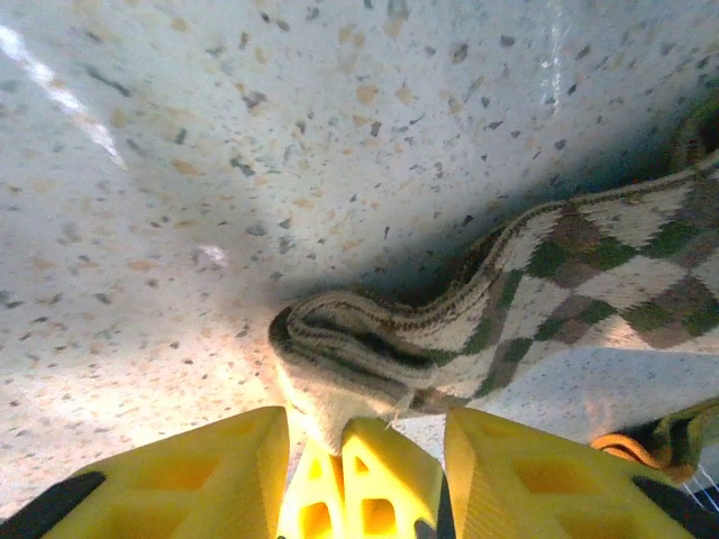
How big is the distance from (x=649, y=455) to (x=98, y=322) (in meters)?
0.314

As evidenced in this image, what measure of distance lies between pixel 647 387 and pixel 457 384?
0.162 m

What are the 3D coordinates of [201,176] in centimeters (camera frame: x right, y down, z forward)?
(-2.9, -1.7, 8.0)

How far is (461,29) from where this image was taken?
0.242 feet

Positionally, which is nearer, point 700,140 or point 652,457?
point 700,140

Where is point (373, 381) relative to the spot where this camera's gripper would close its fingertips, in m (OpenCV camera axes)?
(0.002, -0.004, 0.024)

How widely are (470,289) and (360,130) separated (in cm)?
5.0

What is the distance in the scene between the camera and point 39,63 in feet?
0.201

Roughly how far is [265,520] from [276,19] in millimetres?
83

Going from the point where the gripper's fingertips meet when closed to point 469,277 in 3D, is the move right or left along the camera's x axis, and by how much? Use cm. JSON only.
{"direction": "right", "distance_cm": 2.7}

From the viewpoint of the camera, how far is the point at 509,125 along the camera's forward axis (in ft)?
0.295

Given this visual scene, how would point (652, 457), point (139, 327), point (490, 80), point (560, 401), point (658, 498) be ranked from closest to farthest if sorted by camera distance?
point (658, 498)
point (490, 80)
point (139, 327)
point (560, 401)
point (652, 457)

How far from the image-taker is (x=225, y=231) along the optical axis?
0.296 ft

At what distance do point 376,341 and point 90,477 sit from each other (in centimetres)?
6.8

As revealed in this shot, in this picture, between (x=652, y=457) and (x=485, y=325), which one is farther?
(x=652, y=457)

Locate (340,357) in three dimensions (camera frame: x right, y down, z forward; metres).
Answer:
(-0.005, 0.022, 0.110)

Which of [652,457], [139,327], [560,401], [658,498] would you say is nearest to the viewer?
[658,498]

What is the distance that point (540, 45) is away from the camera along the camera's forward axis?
7.9cm

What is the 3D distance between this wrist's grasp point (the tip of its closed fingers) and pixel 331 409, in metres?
0.032

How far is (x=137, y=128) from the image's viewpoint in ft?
0.233

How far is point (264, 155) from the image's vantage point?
8.0 centimetres

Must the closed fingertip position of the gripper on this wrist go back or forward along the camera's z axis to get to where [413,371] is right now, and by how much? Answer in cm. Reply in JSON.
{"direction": "forward", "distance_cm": 2.5}

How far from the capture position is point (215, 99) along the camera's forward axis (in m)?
0.071

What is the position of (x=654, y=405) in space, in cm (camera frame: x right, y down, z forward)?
(17.8, 8.3, 26.1)

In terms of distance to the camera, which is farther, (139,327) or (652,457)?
(652,457)

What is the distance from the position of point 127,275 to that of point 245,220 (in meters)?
0.028

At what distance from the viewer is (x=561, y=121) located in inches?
3.65
